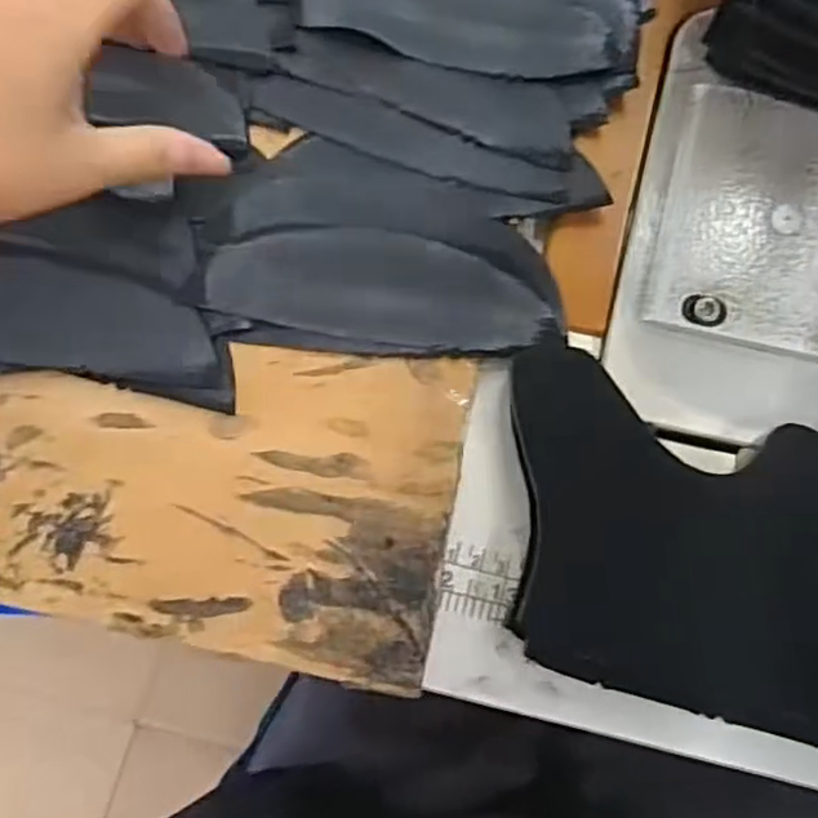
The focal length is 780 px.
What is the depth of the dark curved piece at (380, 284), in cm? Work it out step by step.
Edge pixels: (202, 284), (552, 308)
Actual span ≈ 14.1 cm
Apparent span = √((552 − 202)² + (308 − 284)²) = 351 px
Depth = focal length × actual span / apparent span = 780 × 14.1 / 351 = 31.3 cm
